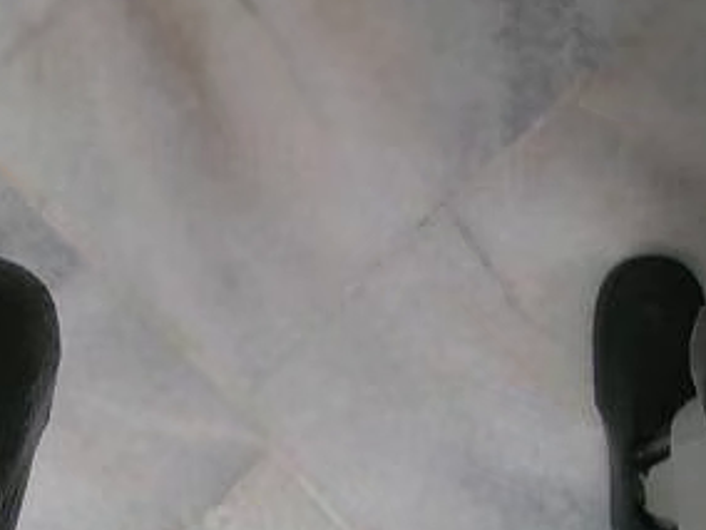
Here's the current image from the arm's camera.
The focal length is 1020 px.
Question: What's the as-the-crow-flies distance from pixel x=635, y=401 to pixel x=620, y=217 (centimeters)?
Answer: 11.1 centimeters.

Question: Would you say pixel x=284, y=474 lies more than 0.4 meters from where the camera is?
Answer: Yes.

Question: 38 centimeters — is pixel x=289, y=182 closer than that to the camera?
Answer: No.

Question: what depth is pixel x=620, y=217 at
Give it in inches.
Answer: 24.4 inches.

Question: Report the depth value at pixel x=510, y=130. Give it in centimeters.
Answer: 62.4 centimeters.

